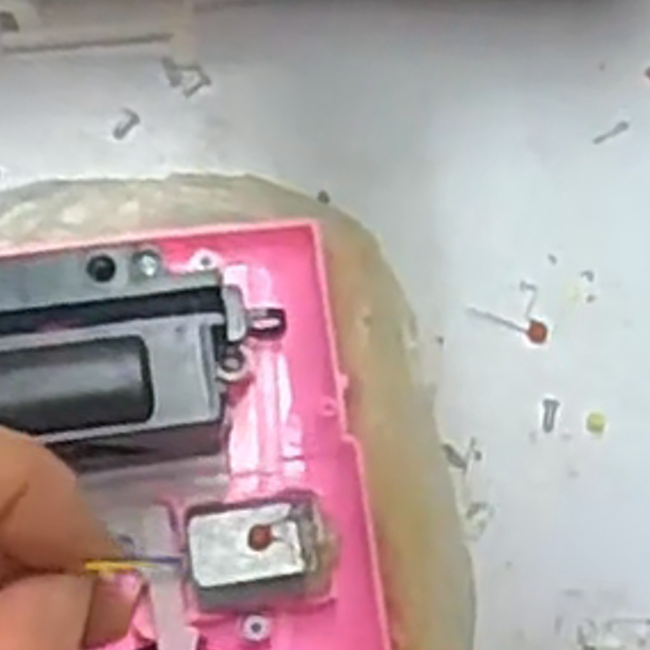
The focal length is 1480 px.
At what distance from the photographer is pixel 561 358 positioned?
329 mm

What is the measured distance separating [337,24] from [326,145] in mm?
28

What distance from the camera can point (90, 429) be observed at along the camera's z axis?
24.9 centimetres

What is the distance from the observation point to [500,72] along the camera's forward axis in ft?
1.114

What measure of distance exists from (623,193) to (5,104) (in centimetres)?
13.7

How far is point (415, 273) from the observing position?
330mm

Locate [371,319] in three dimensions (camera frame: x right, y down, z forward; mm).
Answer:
(9, -1, 293)

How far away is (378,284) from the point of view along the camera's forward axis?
0.296 m

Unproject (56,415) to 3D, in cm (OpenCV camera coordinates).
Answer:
(-4.4, 1.5, 24.8)

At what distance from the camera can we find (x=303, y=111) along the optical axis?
33.6 cm

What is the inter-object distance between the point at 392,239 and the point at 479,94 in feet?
0.129

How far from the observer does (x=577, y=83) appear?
33.9 centimetres

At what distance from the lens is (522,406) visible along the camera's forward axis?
327mm

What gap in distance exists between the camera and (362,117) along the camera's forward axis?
0.337 m

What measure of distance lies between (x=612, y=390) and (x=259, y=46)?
0.359ft

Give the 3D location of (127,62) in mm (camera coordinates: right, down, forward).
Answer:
(-42, -57, 333)

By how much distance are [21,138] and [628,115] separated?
13.5 cm
